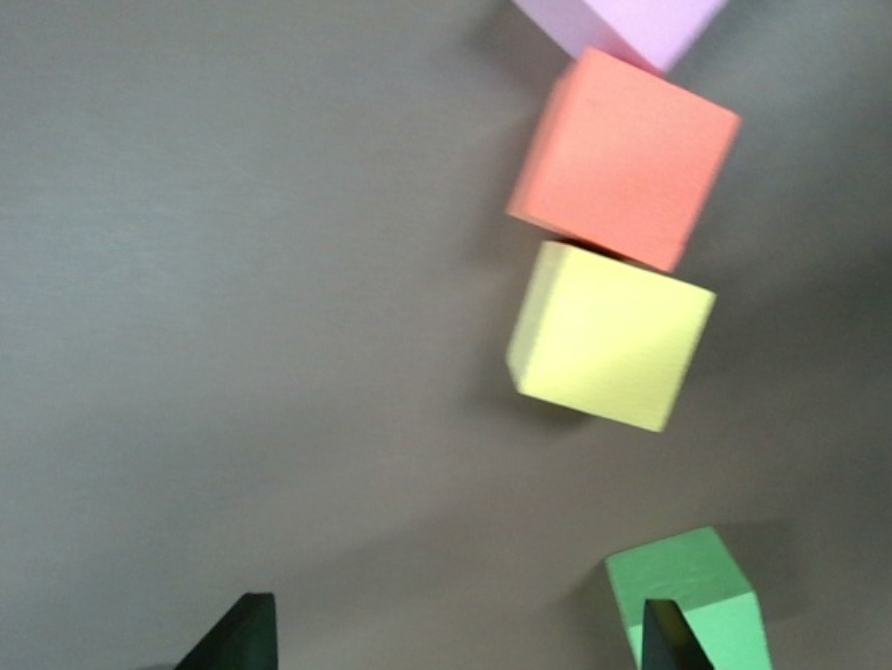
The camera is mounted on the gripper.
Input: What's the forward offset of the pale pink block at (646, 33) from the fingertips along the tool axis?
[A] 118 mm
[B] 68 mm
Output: B
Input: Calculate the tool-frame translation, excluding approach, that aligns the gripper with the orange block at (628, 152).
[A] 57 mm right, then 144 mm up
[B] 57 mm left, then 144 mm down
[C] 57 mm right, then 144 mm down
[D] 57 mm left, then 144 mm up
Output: A
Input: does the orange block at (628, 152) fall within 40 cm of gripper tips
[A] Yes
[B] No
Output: A
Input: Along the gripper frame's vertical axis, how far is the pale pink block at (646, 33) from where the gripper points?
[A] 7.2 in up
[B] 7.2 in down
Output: A
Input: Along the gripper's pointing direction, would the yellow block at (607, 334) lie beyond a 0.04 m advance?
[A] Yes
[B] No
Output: A
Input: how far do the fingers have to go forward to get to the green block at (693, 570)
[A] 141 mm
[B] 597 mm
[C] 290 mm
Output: A
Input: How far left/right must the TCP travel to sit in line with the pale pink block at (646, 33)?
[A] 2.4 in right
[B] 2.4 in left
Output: A
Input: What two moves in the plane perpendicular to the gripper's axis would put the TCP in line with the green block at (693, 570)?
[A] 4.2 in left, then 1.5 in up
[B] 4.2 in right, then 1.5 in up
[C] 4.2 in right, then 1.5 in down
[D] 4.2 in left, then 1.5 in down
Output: C
